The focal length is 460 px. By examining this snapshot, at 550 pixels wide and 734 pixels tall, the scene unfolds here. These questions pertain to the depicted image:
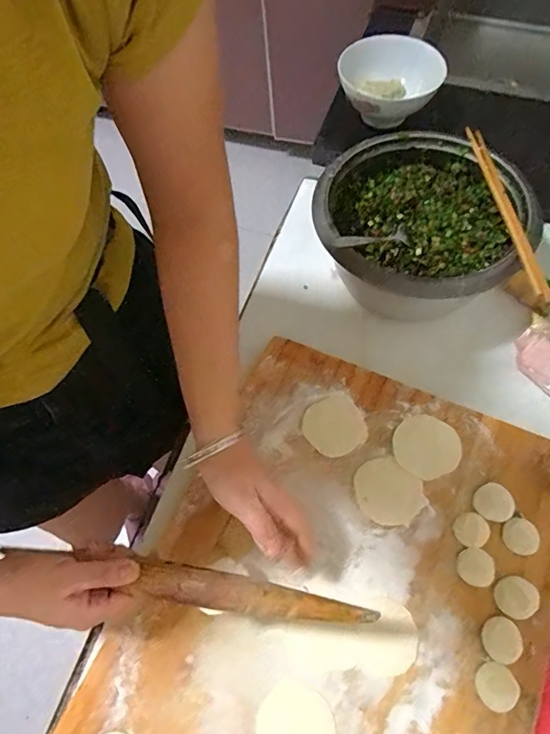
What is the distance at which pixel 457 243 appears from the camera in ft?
1.828

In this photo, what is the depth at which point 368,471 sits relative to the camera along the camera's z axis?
1.610 ft

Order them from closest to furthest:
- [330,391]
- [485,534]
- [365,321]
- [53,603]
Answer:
[53,603], [485,534], [330,391], [365,321]

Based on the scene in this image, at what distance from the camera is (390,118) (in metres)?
0.675

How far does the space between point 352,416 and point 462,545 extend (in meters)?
0.169

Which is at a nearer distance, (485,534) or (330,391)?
(485,534)

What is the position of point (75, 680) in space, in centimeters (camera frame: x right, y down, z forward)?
(-19.8, 31.1, 45.4)

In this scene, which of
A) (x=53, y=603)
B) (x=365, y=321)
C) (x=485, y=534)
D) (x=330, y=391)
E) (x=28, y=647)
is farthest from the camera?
(x=28, y=647)

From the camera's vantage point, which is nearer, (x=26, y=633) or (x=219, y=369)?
(x=219, y=369)

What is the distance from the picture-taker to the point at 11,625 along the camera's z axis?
1194mm

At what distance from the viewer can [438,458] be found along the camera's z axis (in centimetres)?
49.0

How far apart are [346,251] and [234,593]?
14.38 inches

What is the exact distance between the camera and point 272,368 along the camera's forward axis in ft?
1.817

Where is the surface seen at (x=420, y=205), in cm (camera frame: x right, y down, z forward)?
(18.6, -20.7, 58.7)

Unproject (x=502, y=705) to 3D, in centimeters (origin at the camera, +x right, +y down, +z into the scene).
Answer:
(19.4, 28.9, 39.0)

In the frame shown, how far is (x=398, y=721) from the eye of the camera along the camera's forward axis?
1.293 feet

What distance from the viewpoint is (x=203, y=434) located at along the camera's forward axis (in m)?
0.400

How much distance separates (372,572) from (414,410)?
18.0 cm

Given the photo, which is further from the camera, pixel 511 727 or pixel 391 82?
pixel 391 82

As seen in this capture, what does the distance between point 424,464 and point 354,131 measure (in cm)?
51.7

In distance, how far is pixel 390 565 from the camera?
1.475ft

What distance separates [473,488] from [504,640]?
0.136 metres

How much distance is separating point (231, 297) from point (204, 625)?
1.019ft
